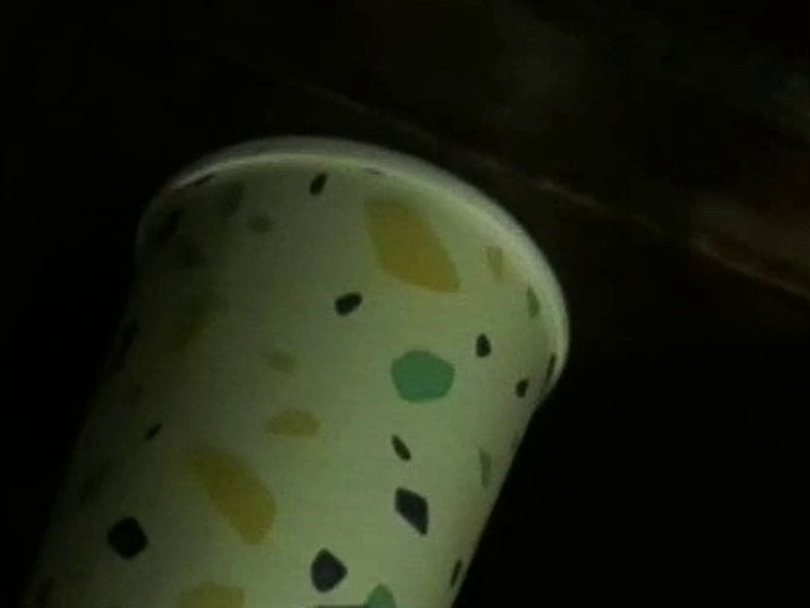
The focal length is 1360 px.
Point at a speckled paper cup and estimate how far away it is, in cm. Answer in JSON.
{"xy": [329, 375], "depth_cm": 22.0}
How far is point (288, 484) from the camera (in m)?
0.21
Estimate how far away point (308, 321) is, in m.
0.22
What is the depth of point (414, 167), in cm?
23.4
